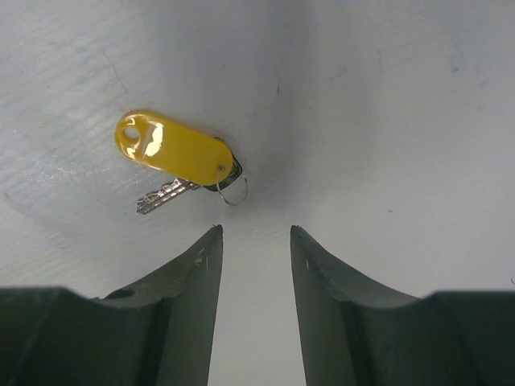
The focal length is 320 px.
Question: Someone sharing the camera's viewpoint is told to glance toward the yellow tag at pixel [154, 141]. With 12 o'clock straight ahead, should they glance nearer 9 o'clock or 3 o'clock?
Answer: 9 o'clock

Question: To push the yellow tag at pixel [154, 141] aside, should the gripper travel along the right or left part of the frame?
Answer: left

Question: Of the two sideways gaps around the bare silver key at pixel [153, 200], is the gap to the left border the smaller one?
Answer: yes

